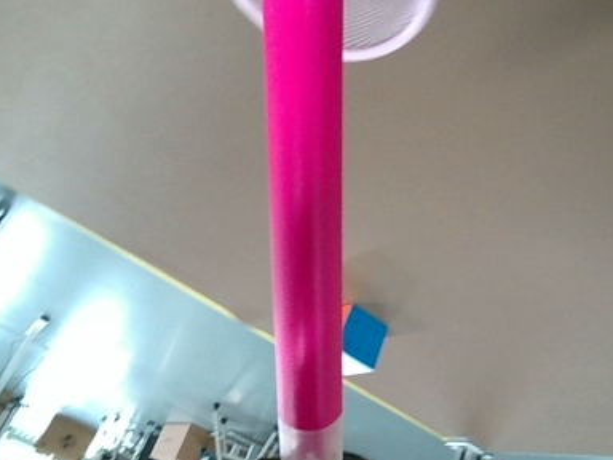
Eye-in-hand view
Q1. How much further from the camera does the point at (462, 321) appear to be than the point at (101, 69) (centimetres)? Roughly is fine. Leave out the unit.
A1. 14

